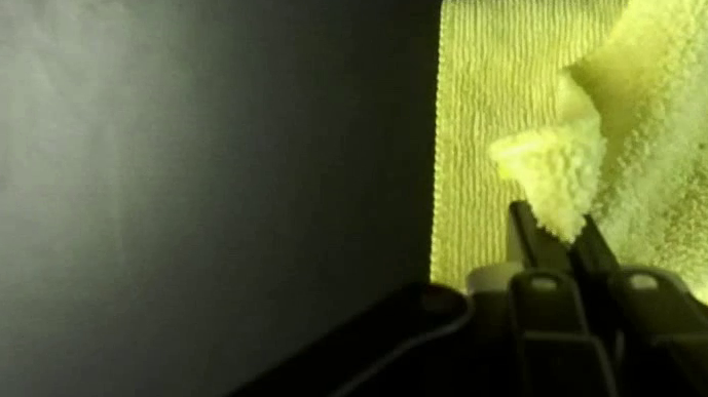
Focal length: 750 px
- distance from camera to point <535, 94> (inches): 9
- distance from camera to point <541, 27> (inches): 9
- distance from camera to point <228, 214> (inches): 12
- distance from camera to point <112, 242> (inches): 12
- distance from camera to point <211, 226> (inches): 12
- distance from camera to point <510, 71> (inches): 10
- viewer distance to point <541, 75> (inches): 9
